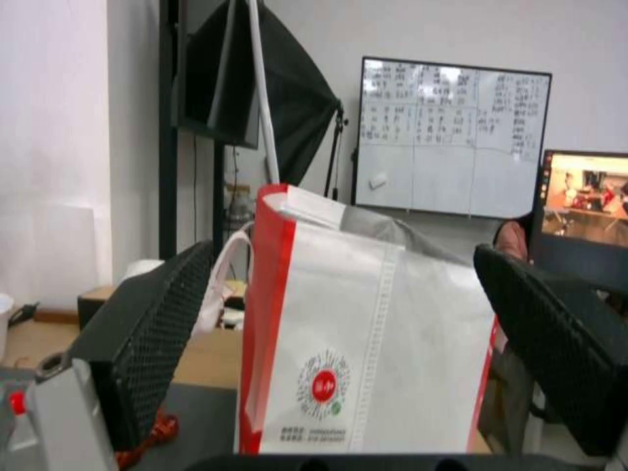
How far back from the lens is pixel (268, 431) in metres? About 0.238 m.
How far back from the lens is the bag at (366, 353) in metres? About 0.246 m.
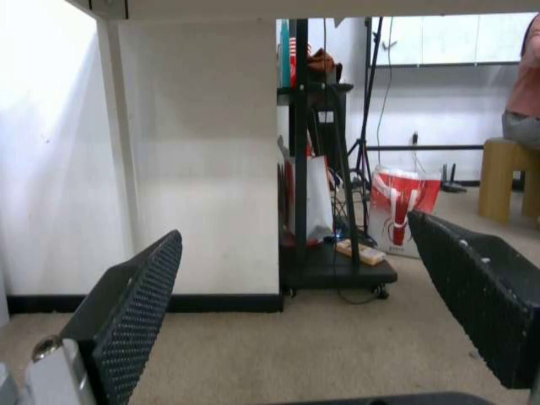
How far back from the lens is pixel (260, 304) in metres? About 0.934 m.
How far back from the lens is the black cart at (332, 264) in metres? About 1.055 m.
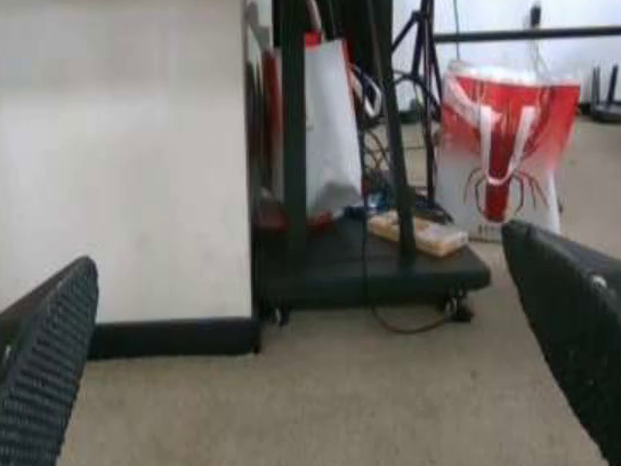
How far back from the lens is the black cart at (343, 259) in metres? About 1.077 m.
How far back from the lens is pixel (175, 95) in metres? About 0.845 m.
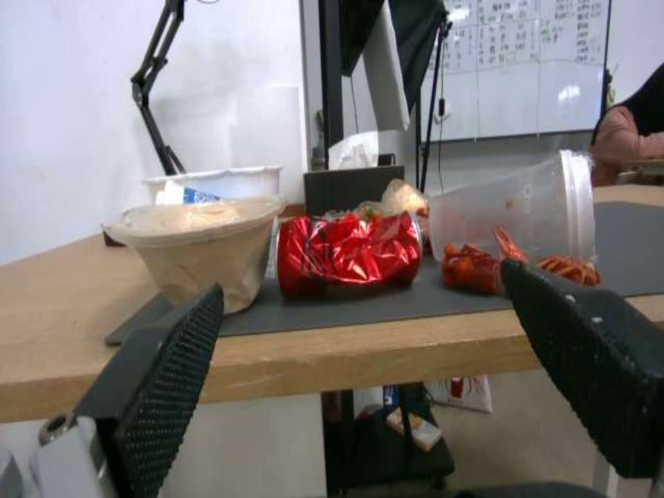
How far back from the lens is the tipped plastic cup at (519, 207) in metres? About 0.321 m.
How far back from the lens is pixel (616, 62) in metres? About 2.653 m.
